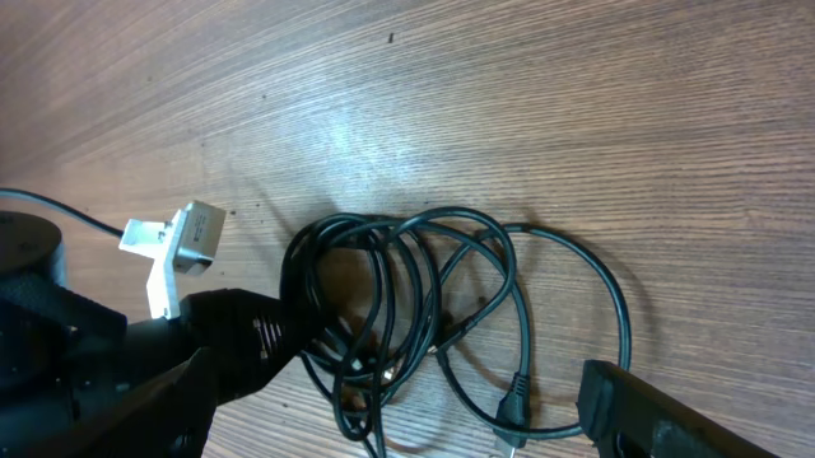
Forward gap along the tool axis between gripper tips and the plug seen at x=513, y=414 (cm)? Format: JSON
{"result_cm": 11.0}
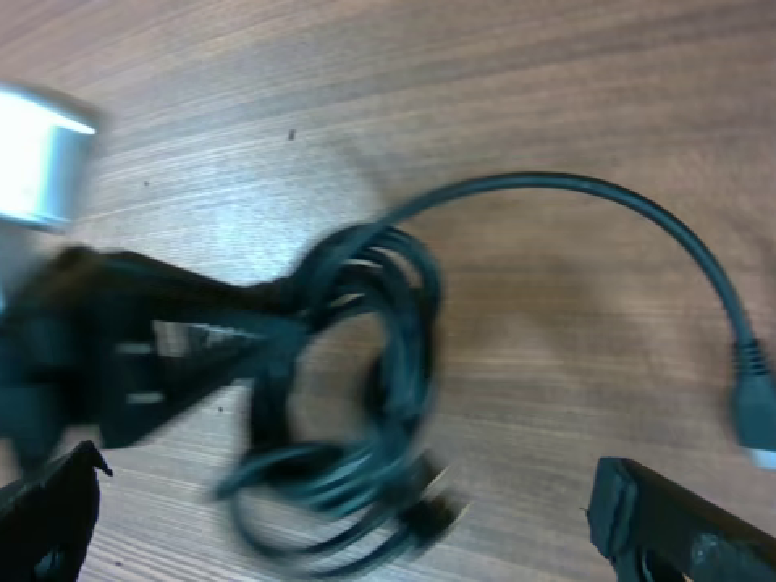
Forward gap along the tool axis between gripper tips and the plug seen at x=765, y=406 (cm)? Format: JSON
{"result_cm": 9.1}
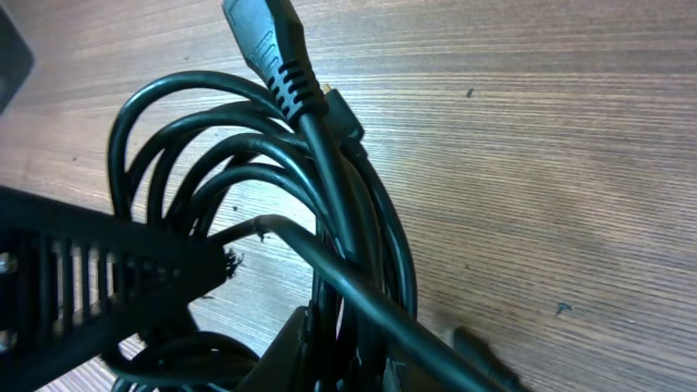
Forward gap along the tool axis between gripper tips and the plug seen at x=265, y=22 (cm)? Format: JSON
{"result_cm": 3.6}
